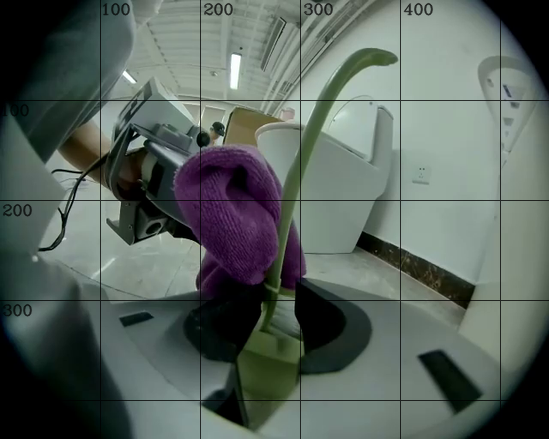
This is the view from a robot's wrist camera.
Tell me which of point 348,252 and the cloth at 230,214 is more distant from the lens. point 348,252
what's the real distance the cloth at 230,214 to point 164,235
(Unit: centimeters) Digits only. 44.4
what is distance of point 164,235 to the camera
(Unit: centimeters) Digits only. 33.7
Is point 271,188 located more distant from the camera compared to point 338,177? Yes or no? No.
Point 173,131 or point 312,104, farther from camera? point 312,104
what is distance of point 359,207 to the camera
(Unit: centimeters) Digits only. 47.2
